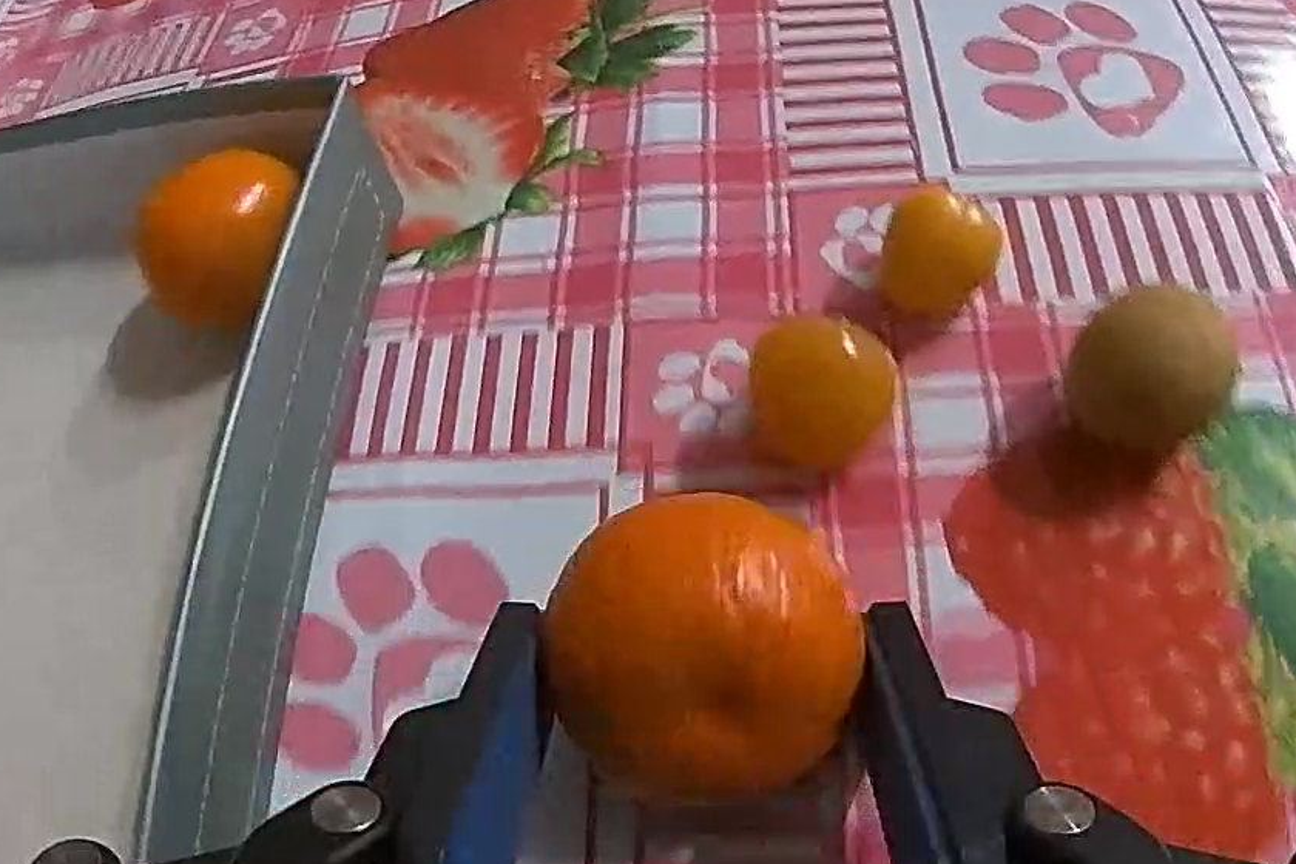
Do you know how wide the orange is? Answer in a sentence.
I'd say 36 millimeters.

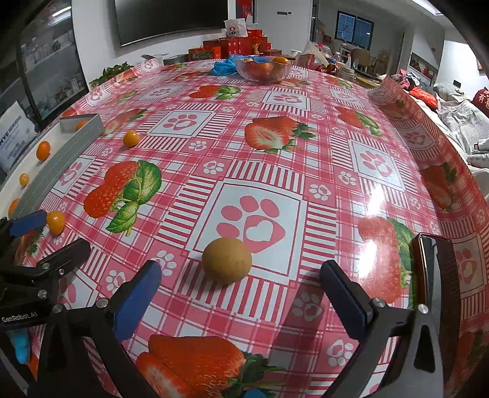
Do you know how wide the round brown fruit is? Answer in a sentence.
I'd say 27 millimeters.

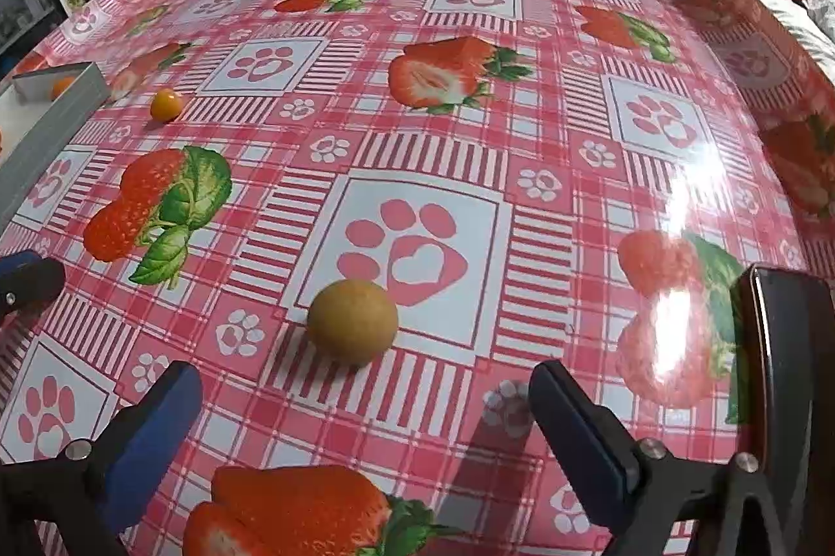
Do you know how wide the brown fruit is? Answer in a sentence.
I'd say 26 millimeters.

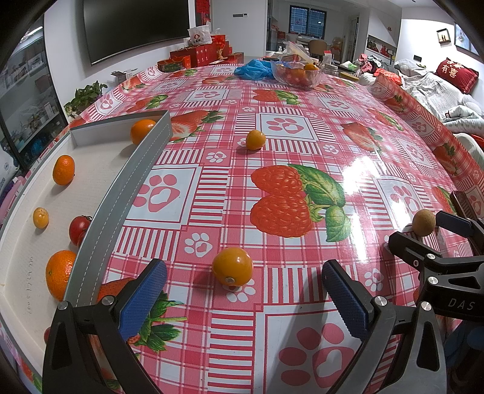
Do you know how wide the orange kumquat is? Answer in a sentence.
I'd say 22 millimeters.

